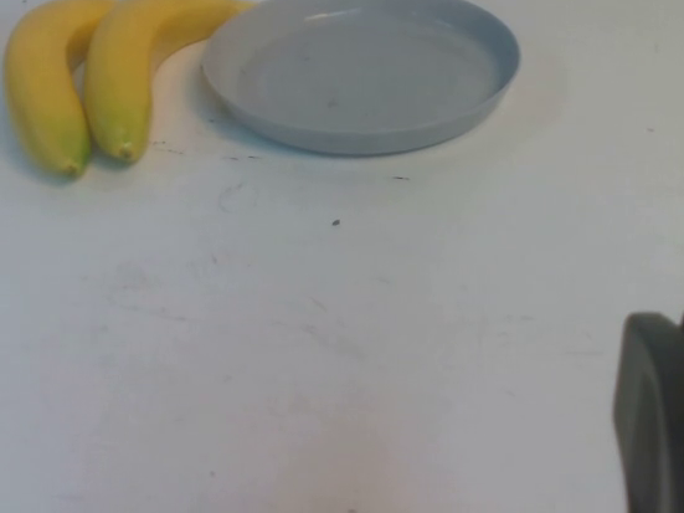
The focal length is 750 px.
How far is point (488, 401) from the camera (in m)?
0.284
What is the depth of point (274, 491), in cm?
25.5
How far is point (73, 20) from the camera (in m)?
0.444
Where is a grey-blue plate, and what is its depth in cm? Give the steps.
Pixel: (360, 66)
Edge pixels: (202, 70), (517, 70)
Apparent size = 517 - 202 = 315 px
Physical size ≈ 18.5 cm
Distance from the camera = focal length * physical size / apparent size = 750 * 18.5 / 315 = 44.0 cm
